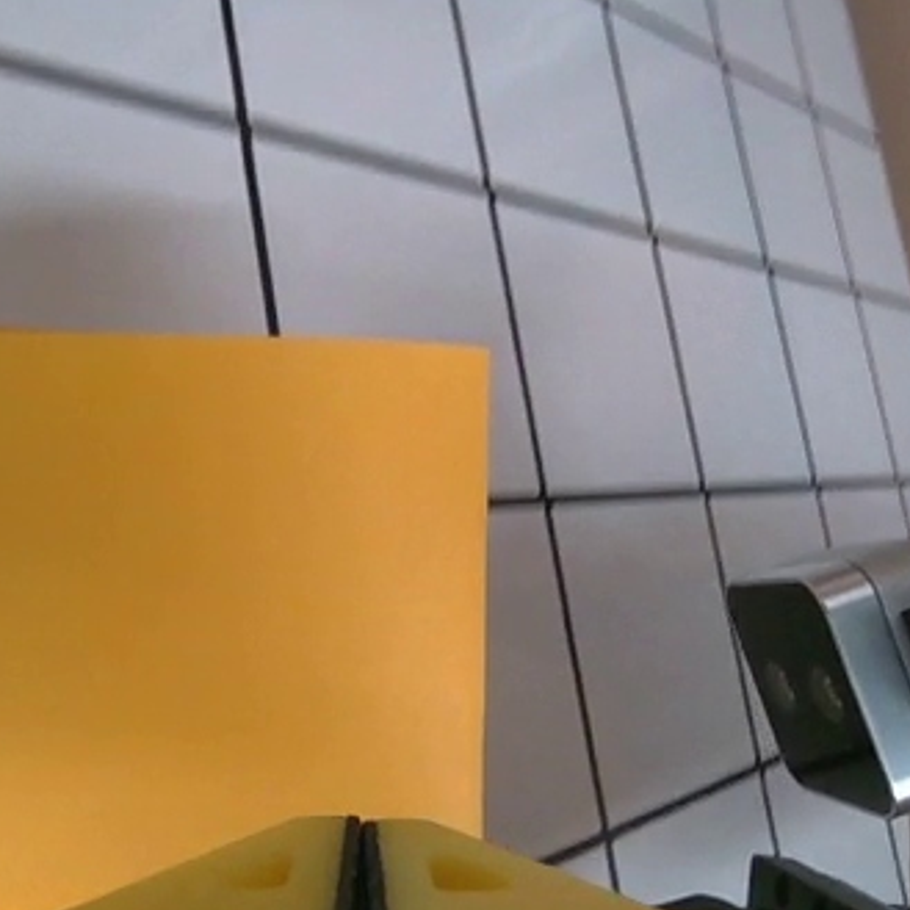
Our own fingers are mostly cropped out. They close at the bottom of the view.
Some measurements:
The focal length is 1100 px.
> Check: the paper at (192, 571) lies to the left of the end effector? True or false?
true
> Still short of the paper at (192, 571) after the jaws advance 16 centimeters straight ahead? True or false?
false
